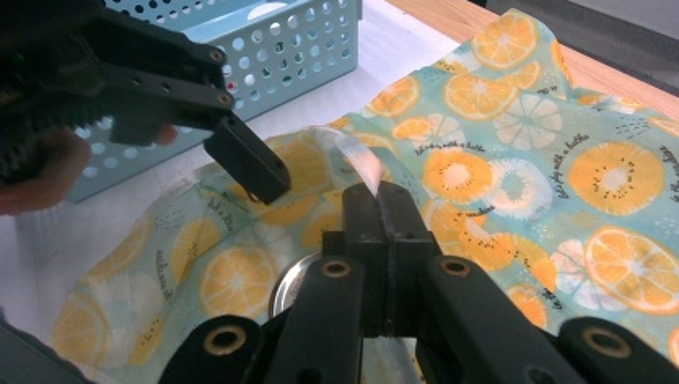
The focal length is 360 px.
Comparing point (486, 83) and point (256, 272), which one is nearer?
point (256, 272)

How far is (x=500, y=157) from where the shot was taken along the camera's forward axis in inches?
9.74

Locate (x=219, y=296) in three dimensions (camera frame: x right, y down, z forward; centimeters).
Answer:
(-7.2, 6.3, 21.2)

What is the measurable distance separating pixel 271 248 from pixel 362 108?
0.147 meters

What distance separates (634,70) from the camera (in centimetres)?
121.8

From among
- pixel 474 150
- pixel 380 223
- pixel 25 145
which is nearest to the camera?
pixel 380 223

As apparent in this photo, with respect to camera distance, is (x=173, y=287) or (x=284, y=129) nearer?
(x=173, y=287)

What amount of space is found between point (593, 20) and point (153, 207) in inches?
66.94

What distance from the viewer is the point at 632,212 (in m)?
0.210

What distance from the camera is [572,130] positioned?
235 mm

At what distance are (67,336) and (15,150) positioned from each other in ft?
0.336

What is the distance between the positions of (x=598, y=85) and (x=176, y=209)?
1.178 feet

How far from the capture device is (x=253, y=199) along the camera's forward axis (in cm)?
22.7

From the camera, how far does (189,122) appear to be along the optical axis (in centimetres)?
15.0

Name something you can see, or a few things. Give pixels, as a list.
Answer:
- tin [290, 285]

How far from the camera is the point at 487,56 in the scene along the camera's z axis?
29.4 centimetres

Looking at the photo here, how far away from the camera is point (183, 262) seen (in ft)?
0.692

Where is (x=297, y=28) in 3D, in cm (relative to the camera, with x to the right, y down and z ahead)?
(-3.2, -12.3, 26.6)
